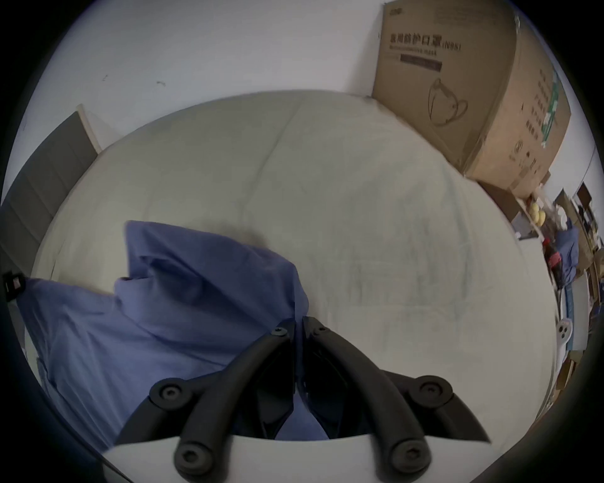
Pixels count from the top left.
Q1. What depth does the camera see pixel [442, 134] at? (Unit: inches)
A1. Approximately 11.5 inches.

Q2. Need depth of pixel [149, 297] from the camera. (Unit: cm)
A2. That's 12.0 centimetres.

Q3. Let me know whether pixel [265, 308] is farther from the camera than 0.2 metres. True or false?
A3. False.

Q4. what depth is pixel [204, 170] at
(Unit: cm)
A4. Roughly 22.4 centimetres from the viewpoint.

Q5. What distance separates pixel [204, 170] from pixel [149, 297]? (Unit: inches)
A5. They're about 7.4 inches apart.

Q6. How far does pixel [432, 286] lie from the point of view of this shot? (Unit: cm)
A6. That's 14.2 centimetres.

